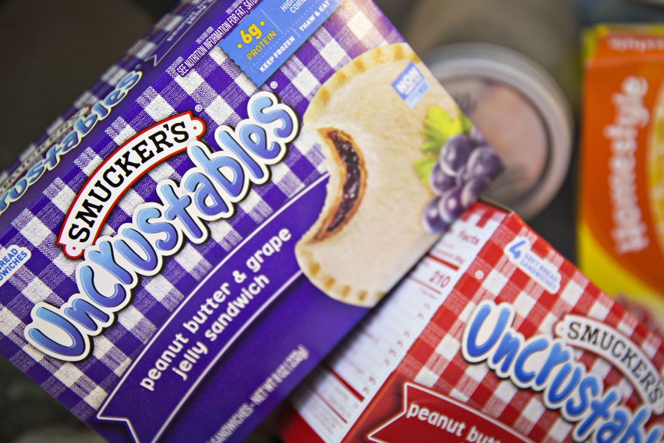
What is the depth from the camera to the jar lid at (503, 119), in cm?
54.2
